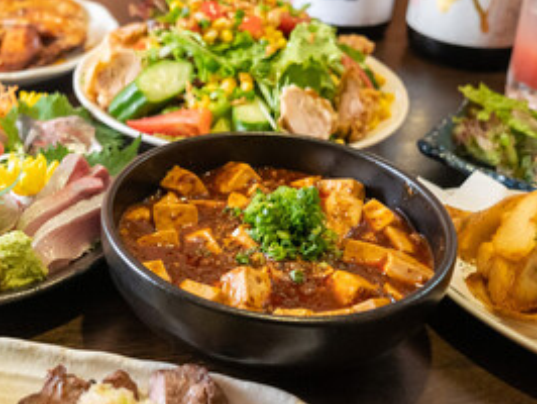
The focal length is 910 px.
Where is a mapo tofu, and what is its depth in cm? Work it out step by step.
Location: (277, 239)
Edges: (120, 219), (431, 263)
Size in pixels = √((431 − 120)² + (263 − 219)²) = 314 px
Physical size ≈ 15.1 cm
Depth = focal length × physical size ÷ size in pixels = 910 × 15.1 ÷ 314 = 43.8 cm
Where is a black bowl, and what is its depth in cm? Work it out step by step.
Location: (271, 328)
Edges: (101, 239), (449, 275)
Size in pixels = √((449 − 101)² + (275 − 239)²) = 350 px
Physical size ≈ 14.6 cm
Depth = focal length × physical size ÷ size in pixels = 910 × 14.6 ÷ 350 = 38.0 cm
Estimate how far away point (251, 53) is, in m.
0.631
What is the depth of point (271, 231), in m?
0.432
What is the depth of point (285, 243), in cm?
43.0
